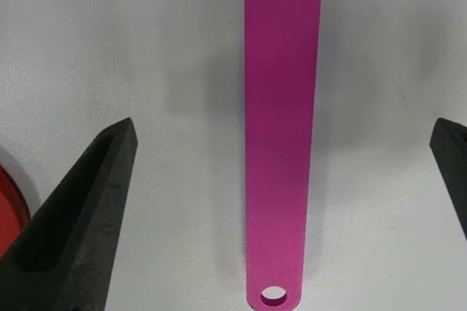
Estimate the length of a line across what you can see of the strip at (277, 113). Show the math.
True size ≈ 2.0 cm
Endpoints: (245, 112), (313, 115)
Size in the image = √((313 − 245)² + (115 − 112)²) = 68 px
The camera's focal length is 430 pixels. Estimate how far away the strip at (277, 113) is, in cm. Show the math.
Depth = focal length × true size / size in the image = 430 × 2.0 / 68 = 12.6 cm
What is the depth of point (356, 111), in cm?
13.9
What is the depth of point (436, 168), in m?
0.148
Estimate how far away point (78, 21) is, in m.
0.127
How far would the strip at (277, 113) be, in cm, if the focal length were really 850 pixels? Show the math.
Depth = focal length × true size / size in the image = 850 × 2.0 / 68 = 25.0 cm
